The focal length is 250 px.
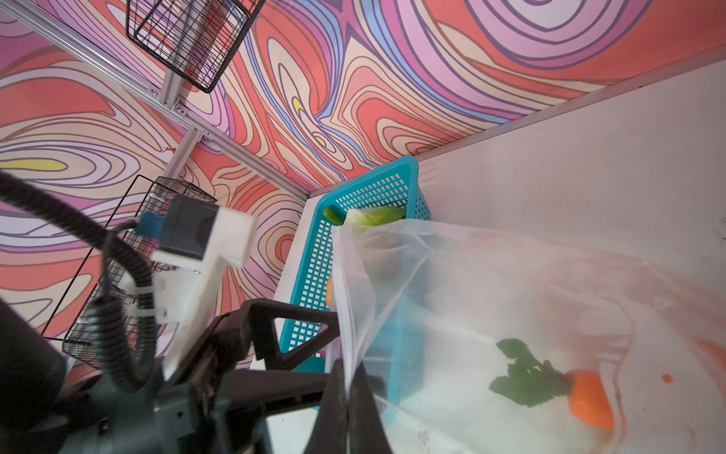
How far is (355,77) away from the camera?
0.475 metres

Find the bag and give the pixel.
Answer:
(490, 294)

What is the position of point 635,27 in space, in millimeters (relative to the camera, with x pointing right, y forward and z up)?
(339, 301, 219)

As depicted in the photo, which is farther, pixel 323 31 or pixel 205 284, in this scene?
pixel 323 31

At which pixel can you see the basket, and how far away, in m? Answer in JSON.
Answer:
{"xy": [314, 275], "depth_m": 0.520}

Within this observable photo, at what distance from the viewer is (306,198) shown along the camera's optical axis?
0.920m

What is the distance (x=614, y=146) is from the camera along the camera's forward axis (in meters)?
0.308

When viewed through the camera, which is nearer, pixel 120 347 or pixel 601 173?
pixel 120 347

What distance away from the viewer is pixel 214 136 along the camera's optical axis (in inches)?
29.15

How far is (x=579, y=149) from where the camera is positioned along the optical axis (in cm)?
33.4

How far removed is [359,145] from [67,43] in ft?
2.225

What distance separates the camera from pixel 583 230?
29.6 centimetres

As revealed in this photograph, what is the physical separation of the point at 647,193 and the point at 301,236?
0.717m

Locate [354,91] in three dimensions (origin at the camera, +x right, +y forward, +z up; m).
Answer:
(0.012, 0.502, 0.248)

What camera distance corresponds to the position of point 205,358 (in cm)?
14.6

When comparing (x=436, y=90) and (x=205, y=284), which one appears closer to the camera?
(x=205, y=284)

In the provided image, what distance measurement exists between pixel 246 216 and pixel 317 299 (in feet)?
1.275

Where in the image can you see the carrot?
(589, 401)

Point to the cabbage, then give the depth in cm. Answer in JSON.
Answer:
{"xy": [373, 216], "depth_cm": 44.7}

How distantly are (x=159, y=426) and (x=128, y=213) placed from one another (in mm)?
679

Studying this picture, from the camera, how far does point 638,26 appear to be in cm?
30.0
